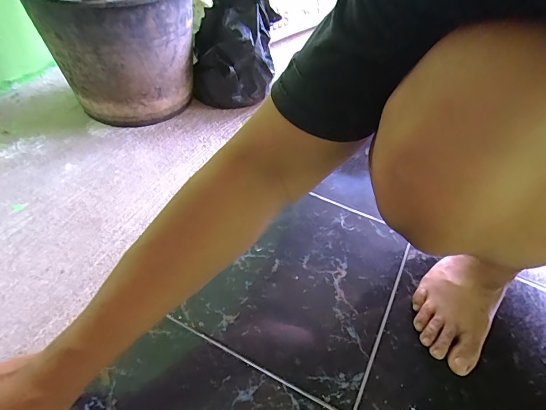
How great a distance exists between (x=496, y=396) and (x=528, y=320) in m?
0.129

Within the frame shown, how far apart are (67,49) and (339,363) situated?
0.636 meters

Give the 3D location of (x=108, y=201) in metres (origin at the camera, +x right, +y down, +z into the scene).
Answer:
(-0.272, -0.005, 0.590)

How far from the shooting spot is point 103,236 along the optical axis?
538 millimetres

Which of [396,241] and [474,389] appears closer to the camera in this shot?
[474,389]

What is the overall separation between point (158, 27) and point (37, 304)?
45.8 cm

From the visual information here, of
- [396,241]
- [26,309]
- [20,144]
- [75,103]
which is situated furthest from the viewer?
[75,103]

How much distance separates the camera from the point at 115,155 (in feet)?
2.183

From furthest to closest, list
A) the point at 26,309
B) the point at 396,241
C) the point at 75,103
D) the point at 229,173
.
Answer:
the point at 75,103, the point at 396,241, the point at 26,309, the point at 229,173

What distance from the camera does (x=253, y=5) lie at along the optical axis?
2.275ft

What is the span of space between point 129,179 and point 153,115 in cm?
16.2

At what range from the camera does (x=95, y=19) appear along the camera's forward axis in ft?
1.764

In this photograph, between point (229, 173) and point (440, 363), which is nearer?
point (229, 173)

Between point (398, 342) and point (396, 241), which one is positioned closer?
point (398, 342)

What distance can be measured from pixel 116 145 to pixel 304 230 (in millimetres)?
408

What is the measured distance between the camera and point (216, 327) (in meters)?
0.447

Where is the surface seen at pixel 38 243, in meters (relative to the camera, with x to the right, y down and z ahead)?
(-0.344, 0.057, 0.526)

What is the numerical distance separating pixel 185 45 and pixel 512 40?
626mm

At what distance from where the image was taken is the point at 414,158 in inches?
7.20

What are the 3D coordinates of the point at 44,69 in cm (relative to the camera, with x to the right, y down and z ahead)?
(-54.3, -32.2, 85.9)

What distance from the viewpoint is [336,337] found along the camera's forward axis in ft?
1.446

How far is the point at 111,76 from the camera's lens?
61.7 centimetres

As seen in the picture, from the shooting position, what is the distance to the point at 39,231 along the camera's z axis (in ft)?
1.779
